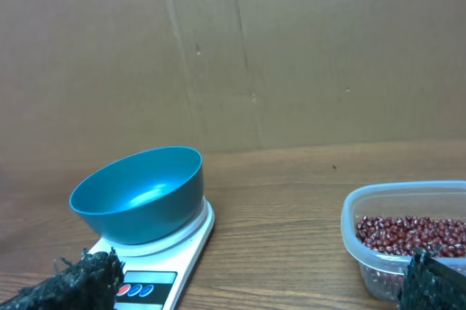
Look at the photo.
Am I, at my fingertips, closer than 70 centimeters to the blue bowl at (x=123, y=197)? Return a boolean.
True
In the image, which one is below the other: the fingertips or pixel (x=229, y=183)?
The fingertips
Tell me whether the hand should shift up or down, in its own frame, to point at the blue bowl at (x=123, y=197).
down
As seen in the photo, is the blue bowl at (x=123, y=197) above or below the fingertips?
Above
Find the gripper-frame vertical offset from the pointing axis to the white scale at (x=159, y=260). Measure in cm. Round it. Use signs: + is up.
-18
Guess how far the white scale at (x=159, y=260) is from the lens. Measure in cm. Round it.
34
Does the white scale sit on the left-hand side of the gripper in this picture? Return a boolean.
True
